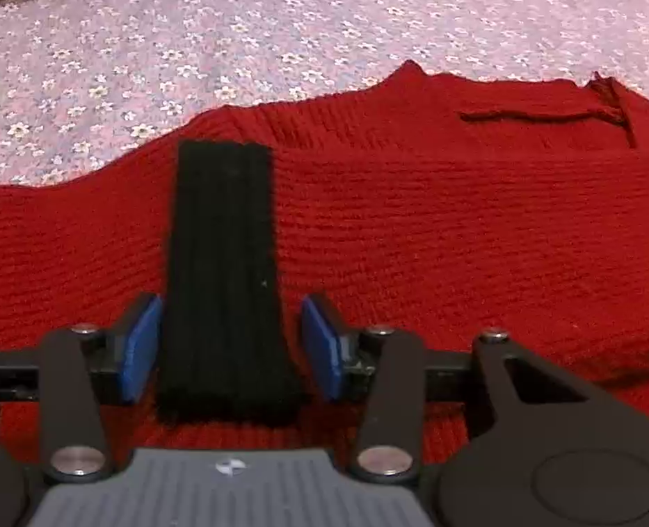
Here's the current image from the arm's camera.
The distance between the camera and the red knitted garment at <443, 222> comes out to 20 cm.
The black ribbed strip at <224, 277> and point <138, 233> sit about 4 cm from each other.
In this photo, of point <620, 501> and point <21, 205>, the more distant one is point <21, 205>.
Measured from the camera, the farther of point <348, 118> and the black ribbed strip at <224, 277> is point <348, 118>.
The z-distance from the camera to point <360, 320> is 17 cm.
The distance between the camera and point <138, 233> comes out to 18 cm.
